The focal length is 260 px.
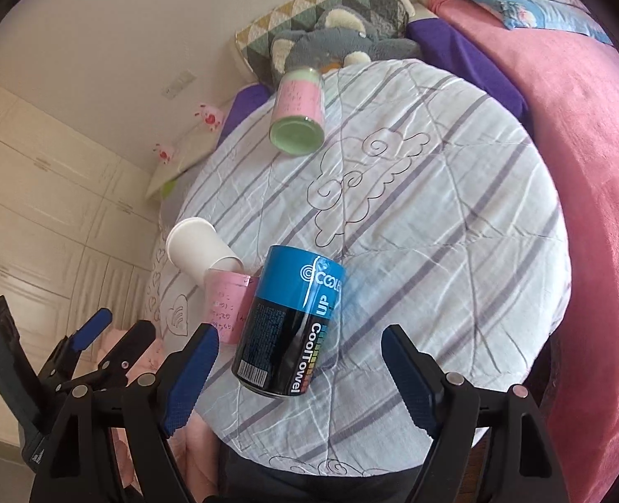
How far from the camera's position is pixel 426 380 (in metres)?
0.073

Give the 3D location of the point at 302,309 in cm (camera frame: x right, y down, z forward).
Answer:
(-0.5, 4.1, 17.8)

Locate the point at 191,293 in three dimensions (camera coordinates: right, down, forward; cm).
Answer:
(-16.9, 6.0, 33.7)

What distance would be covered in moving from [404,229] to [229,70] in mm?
1366

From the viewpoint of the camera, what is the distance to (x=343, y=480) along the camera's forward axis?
16.8cm

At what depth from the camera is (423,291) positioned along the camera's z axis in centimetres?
18.0

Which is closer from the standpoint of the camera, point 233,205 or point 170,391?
point 170,391

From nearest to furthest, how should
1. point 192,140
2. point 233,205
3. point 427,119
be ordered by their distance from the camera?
point 427,119
point 233,205
point 192,140

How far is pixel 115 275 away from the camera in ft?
4.946

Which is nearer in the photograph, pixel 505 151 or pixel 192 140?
pixel 505 151

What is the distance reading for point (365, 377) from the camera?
178 millimetres

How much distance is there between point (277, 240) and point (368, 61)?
73.6 centimetres

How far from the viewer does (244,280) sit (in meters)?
0.219

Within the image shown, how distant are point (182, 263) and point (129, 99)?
165.5 cm

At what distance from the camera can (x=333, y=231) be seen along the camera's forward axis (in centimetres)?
24.8

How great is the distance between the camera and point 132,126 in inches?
53.06

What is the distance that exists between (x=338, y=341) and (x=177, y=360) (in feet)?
0.487

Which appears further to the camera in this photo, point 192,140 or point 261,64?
point 192,140

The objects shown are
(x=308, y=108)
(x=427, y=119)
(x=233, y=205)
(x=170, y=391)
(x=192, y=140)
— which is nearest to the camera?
(x=170, y=391)

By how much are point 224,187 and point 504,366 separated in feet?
1.400

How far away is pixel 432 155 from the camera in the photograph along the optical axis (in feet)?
0.709

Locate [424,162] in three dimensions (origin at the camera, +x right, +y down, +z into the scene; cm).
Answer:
(11.1, -8.6, 21.8)

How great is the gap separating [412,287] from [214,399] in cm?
24.7
